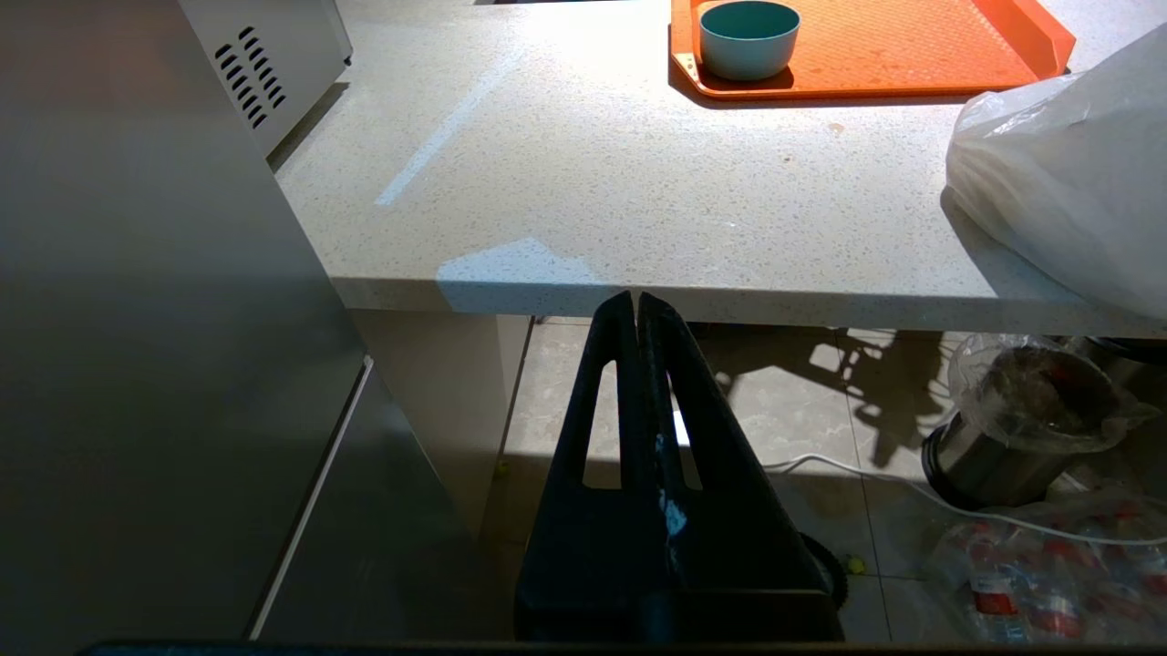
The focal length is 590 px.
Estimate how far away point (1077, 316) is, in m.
0.432
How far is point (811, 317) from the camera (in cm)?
46.6
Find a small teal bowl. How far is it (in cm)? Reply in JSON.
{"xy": [748, 44], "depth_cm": 61.6}
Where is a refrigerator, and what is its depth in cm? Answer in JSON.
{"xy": [229, 511], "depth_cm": 32.0}
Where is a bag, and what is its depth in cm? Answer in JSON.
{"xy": [1059, 139], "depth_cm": 39.5}
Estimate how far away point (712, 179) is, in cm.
55.0
